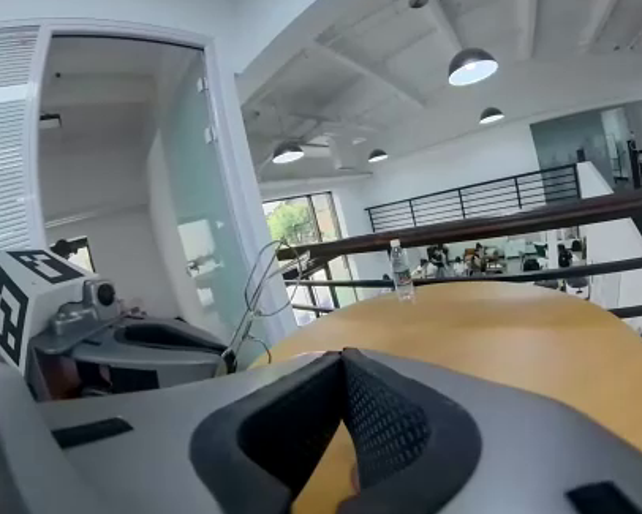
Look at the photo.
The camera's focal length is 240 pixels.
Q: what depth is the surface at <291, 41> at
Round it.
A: 1.1 meters
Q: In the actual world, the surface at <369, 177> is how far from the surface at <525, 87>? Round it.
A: 5.0 meters
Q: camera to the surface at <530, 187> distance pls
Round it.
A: 4.5 meters
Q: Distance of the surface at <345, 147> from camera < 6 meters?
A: yep
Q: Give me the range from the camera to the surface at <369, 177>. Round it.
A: 7.1 meters
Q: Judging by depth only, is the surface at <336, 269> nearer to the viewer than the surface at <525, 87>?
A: nope
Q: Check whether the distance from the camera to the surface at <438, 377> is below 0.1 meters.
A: yep
